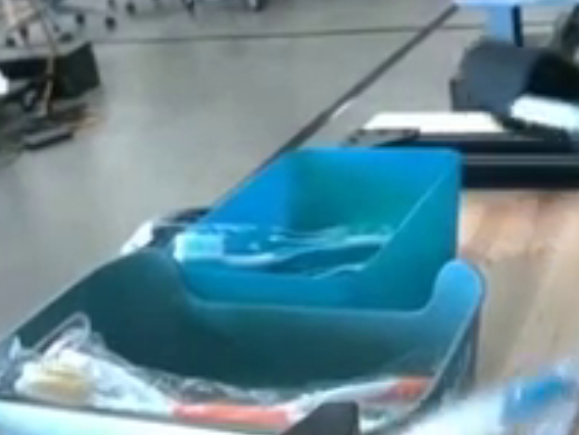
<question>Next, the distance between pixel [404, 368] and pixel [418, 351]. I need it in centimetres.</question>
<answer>1.1 cm.</answer>
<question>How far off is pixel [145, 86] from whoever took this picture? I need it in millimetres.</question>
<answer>4808 mm.</answer>
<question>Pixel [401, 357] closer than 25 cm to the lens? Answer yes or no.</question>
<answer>No.</answer>
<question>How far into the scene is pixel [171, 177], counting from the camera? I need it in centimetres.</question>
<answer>351.7 cm.</answer>
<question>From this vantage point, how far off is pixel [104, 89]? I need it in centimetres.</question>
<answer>487.6 cm.</answer>
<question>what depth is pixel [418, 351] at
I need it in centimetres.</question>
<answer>45.1 cm.</answer>
